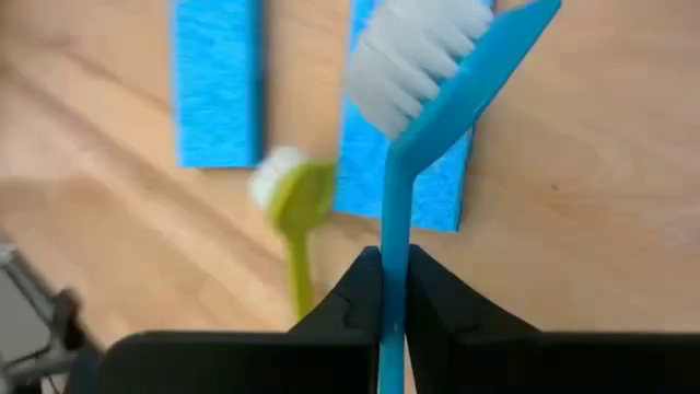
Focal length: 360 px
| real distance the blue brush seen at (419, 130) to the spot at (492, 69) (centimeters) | 2.0 |
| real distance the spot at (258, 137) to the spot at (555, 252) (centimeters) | 16.1 |
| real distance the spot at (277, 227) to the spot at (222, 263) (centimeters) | 8.2 |
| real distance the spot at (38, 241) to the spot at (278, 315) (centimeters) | 29.9 |
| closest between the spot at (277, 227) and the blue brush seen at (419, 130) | blue brush seen at (419, 130) |
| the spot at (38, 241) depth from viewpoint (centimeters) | 34.9 |
